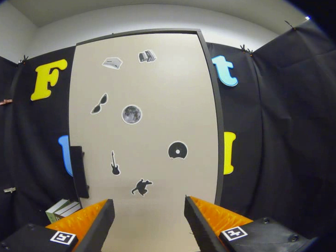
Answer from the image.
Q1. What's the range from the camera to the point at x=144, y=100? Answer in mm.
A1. It's about 304 mm away.

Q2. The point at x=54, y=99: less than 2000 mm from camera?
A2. Yes.

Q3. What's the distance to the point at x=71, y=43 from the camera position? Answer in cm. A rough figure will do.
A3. 84 cm.

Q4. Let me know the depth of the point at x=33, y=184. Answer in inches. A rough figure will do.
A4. The point at x=33, y=184 sits about 24 in away.

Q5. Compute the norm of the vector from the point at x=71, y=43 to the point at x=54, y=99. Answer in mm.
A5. About 585 mm.

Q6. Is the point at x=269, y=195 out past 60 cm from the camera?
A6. Yes.

